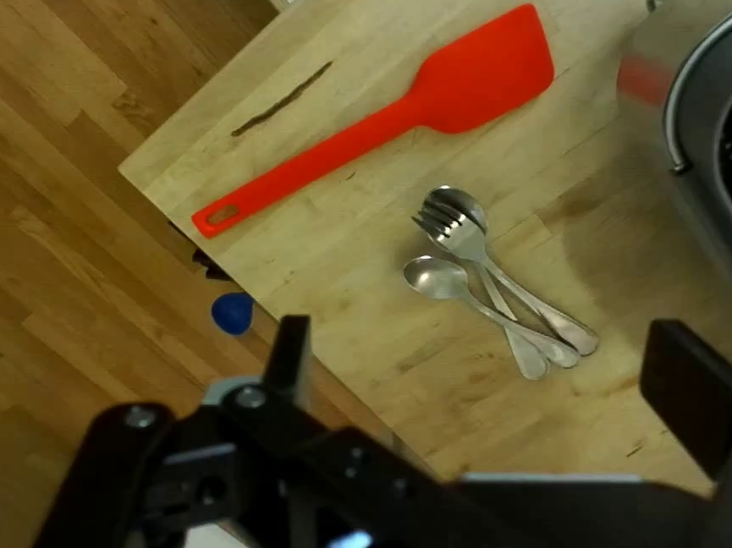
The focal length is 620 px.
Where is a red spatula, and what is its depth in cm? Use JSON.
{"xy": [479, 75], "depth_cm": 38.2}
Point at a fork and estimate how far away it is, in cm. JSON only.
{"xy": [462, 237], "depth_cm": 43.5}
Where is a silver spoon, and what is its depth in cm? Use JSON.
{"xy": [437, 277], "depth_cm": 44.4}
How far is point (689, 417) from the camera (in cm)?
13.8
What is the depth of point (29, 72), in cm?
129.0
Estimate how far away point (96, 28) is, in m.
1.242
